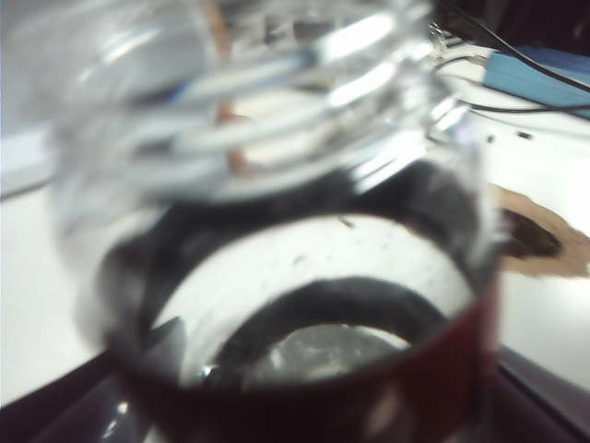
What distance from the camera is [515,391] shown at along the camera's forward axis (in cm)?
7.1

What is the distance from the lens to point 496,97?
0.446 meters

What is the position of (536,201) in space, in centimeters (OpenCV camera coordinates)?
(15.7, -1.4, 28.4)

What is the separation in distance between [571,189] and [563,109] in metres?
0.155

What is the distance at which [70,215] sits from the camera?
9.60 inches

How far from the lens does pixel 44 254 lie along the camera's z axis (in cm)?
22.5

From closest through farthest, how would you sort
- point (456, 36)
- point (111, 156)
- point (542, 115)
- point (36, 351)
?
point (36, 351)
point (111, 156)
point (542, 115)
point (456, 36)

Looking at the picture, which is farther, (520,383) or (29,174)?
(29,174)

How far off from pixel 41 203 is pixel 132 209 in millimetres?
57

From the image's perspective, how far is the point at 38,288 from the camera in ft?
0.676

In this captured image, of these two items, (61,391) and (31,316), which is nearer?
(61,391)

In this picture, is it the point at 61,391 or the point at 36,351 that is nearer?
the point at 61,391

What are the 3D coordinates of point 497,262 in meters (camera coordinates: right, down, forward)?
(0.107, 0.022, 0.232)

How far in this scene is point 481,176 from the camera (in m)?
0.308

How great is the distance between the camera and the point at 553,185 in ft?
0.988

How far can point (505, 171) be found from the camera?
0.316 m

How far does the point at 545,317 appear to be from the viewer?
7.81 inches

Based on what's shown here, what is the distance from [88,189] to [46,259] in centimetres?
5.3

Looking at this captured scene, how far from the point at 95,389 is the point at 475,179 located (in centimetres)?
28.9

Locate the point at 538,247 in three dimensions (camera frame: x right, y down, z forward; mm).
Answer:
(136, 14, 242)

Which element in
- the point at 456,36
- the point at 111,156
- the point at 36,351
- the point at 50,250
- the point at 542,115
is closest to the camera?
the point at 36,351

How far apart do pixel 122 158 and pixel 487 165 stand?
0.263 m
